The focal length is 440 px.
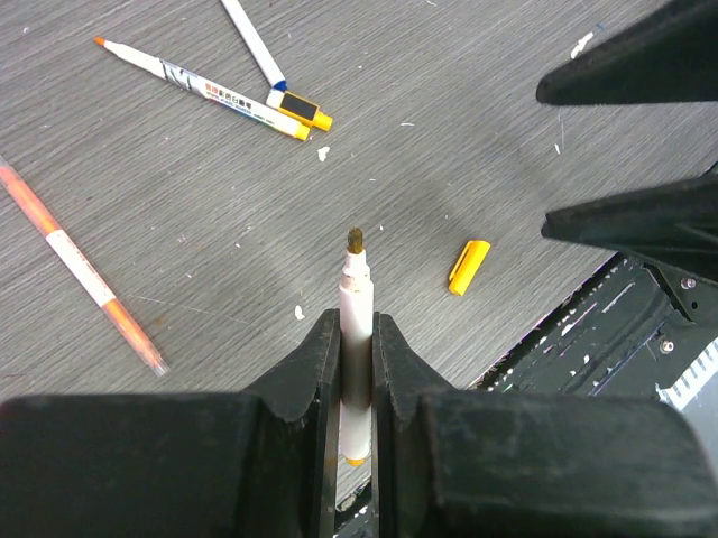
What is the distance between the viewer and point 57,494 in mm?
30

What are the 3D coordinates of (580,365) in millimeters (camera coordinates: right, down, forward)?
(169, 72, 333)

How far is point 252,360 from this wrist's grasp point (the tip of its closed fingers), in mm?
145

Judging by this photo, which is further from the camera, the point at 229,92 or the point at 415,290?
the point at 415,290

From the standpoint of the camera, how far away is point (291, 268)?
0.28m

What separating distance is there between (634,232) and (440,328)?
0.18 metres

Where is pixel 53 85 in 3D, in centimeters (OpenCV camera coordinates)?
(-17.8, -10.8, 25.3)

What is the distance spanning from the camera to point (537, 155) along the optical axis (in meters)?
0.34

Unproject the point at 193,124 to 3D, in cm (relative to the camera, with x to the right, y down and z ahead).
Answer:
(-10.3, -9.1, 27.2)

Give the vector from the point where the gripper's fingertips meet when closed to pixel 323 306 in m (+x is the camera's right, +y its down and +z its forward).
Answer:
(-0.021, 0.006, 0.138)

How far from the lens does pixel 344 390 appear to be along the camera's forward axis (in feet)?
0.42

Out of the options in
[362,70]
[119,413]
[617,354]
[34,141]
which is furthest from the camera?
[617,354]

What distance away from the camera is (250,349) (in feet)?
0.90

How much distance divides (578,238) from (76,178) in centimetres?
26.5

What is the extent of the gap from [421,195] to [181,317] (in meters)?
0.18

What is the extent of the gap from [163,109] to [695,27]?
262mm

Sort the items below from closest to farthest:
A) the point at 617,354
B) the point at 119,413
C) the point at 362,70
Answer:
the point at 119,413 → the point at 362,70 → the point at 617,354

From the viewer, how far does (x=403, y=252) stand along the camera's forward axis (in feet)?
0.99

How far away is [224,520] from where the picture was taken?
35mm

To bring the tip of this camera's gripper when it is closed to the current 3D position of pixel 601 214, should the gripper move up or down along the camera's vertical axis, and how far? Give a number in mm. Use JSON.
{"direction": "up", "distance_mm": 35}

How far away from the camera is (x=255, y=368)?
27.4cm

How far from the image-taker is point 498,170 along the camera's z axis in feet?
1.07

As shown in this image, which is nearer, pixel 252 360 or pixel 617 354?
pixel 252 360

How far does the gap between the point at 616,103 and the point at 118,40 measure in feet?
0.90

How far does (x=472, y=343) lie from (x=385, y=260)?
0.286 ft

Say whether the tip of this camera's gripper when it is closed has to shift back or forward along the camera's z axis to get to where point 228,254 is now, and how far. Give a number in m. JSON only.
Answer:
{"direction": "forward", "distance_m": 0.124}

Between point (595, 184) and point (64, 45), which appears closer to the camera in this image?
point (64, 45)
